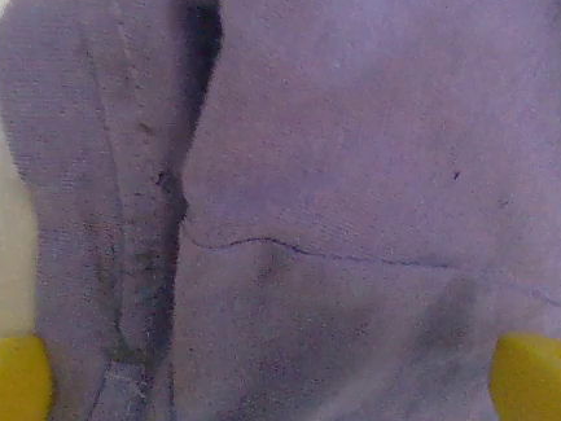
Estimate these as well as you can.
### What's the distance to point (390, 362) from the camera position? Reply in plain English.
Point (390, 362) sits about 101 millimeters away.

### What distance is point (307, 391) from the camera at? Reply in plain English.
The depth is 97 millimeters.

### How far away from the viewer does point (420, 14) sit? Reply in plain English.
Around 82 millimeters.

### From the camera, how far is point (135, 382)? Reply in plain English.
It's about 94 millimeters away.

### How far into the scene is point (284, 150), counting from the camera? Reply in plain English.
About 78 millimeters.

### Roughly how far is point (156, 354) from point (307, 391) in the actual scene? Reply in plain English.
Around 29 millimeters.

### Depth of point (455, 167) from the viewer? Reply in plain English.
Roughly 92 millimeters.

